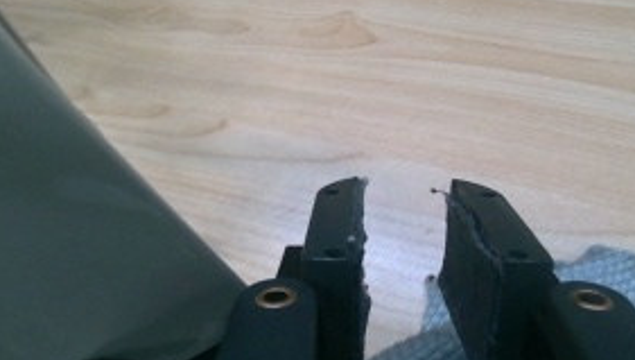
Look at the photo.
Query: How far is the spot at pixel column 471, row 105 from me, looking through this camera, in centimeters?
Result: Roughly 19.2 centimeters
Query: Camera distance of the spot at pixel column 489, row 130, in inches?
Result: Roughly 7.2 inches
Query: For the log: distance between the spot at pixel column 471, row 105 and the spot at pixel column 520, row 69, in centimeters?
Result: Roughly 2.7 centimeters
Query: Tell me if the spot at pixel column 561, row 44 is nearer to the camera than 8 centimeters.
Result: No
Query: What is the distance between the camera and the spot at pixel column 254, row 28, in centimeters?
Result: Roughly 25.2 centimeters
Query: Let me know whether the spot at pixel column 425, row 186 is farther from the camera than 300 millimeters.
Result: No
